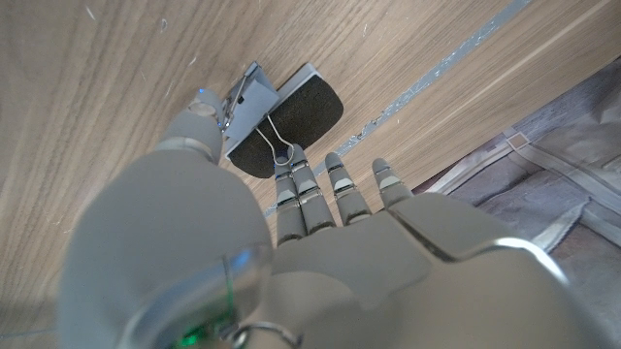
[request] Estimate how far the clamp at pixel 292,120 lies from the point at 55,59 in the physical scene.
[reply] 15.1cm.
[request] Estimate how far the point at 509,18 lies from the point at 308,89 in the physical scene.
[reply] 22.4cm.
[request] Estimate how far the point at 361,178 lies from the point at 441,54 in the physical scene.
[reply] 18.9cm.
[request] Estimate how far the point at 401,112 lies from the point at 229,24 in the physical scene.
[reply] 21.2cm.
